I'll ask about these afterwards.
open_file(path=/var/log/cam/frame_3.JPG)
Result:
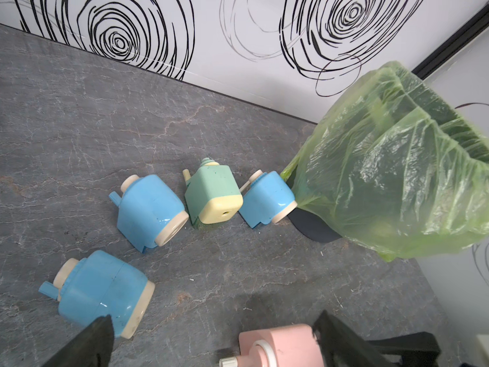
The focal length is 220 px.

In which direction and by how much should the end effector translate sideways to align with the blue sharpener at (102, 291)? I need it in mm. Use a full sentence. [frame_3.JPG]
In the left-right direction, the blue sharpener at (102, 291) is displaced from the claw by 92 mm left.
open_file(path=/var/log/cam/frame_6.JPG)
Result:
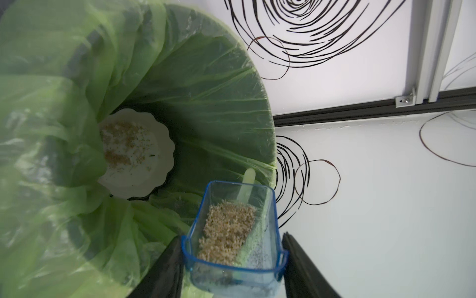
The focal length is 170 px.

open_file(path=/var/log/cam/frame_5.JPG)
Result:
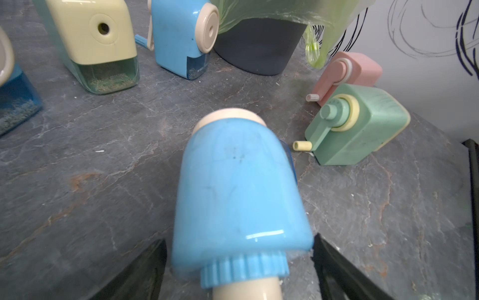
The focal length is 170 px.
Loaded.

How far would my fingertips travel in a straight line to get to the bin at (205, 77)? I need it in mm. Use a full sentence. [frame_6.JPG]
The gap from the gripper tips to the bin at (205, 77) is around 163 mm.
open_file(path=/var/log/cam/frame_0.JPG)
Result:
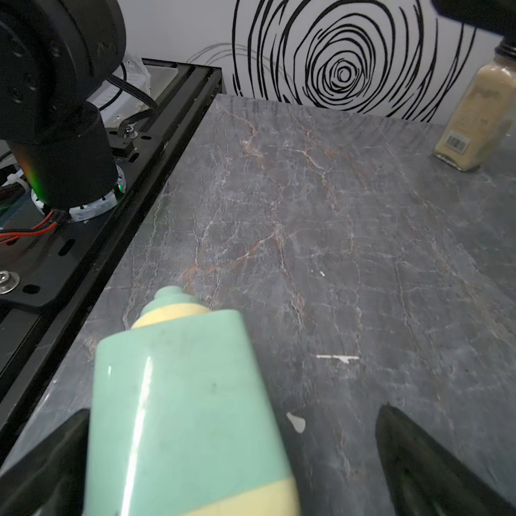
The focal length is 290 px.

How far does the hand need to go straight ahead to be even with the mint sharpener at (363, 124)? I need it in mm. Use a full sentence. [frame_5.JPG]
For the fingertips to be even with the mint sharpener at (363, 124), the arm must advance 86 mm.
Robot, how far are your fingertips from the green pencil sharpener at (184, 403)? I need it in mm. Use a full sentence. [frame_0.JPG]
The distance from the fingertips to the green pencil sharpener at (184, 403) is 25 mm.
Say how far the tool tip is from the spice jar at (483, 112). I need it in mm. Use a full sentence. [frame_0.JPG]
From the end effector fingertips to the spice jar at (483, 112) it is 337 mm.
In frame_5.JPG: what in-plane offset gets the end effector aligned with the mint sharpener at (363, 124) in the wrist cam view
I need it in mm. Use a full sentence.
You point straight at the mint sharpener at (363, 124) after moving 116 mm right and 39 mm up.
